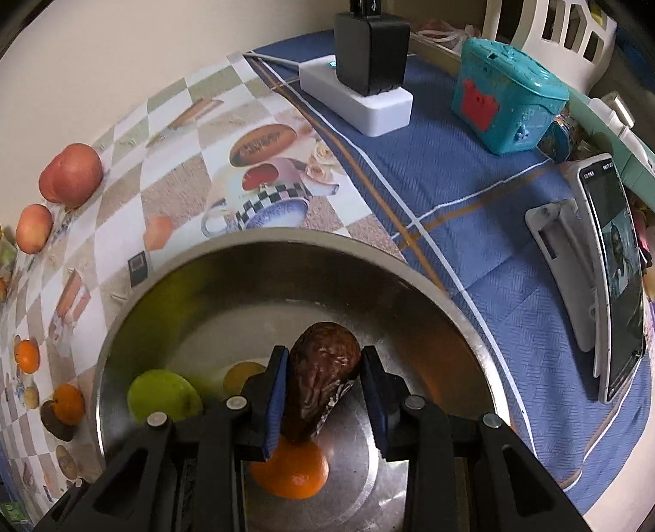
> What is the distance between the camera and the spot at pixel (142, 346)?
0.127 m
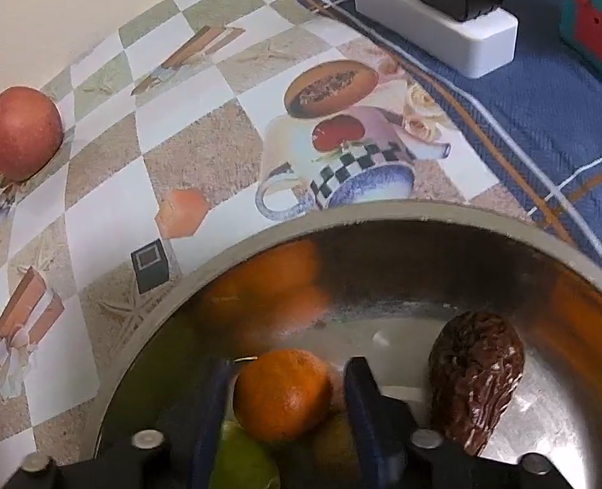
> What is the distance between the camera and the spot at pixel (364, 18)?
0.239 m
